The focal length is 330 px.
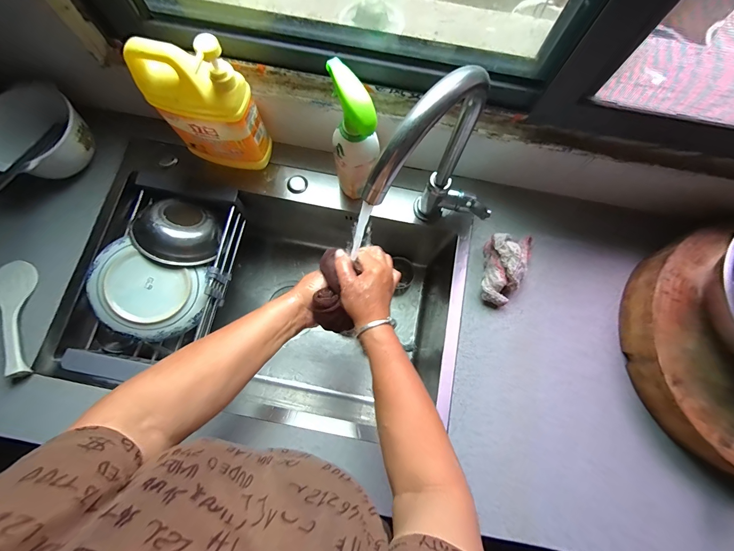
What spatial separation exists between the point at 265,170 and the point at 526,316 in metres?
0.550

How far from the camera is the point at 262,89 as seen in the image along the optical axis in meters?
0.519

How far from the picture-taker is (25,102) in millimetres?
570

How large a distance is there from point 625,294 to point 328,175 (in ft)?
1.933

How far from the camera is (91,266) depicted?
55.6cm

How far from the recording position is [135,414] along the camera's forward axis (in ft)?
1.034

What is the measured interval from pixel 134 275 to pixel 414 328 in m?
0.562

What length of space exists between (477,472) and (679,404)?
313mm

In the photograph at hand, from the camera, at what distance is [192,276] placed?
59.2cm

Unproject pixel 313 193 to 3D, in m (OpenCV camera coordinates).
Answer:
(-0.105, -0.161, 0.638)

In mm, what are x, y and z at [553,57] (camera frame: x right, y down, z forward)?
(241, -282, 423)

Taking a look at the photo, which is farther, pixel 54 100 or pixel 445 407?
pixel 54 100

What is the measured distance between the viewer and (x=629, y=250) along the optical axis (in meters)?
0.619

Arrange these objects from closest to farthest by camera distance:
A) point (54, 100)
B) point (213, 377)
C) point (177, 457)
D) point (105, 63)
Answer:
point (177, 457) → point (213, 377) → point (105, 63) → point (54, 100)

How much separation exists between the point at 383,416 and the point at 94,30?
0.690 meters

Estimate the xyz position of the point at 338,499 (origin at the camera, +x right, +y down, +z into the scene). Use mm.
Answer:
(-23, 186, 271)

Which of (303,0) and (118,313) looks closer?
(118,313)

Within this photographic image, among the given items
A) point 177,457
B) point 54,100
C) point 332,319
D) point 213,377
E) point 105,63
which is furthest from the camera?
point 54,100

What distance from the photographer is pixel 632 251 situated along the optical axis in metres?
0.617

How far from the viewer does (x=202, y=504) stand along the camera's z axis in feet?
0.798

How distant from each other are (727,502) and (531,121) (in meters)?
0.666

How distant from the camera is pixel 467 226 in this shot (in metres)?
0.615

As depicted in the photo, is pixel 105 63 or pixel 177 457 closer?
pixel 177 457
